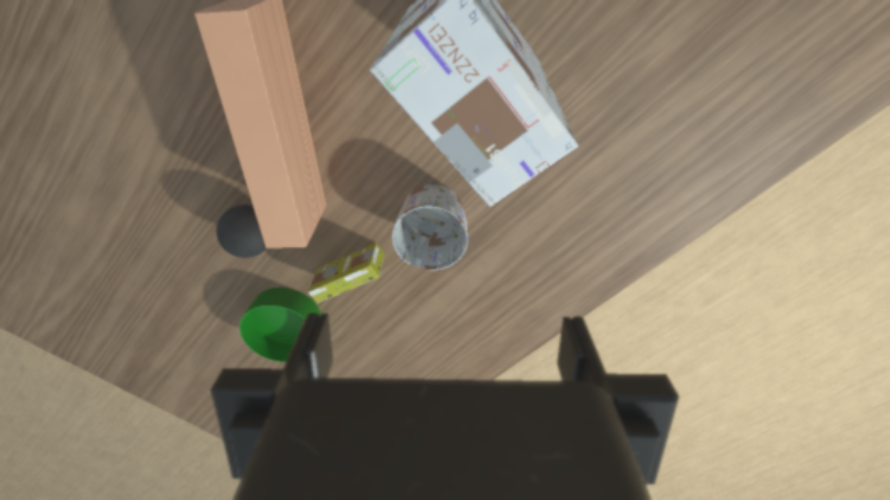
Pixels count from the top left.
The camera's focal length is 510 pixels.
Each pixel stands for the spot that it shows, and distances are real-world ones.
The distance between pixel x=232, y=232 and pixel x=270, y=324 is 199 mm.
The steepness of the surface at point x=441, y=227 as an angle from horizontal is 0°.
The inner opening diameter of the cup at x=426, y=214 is 85 mm.
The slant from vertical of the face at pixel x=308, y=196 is 0°.
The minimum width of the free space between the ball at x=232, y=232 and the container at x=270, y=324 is 77 mm.
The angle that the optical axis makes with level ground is 56°.
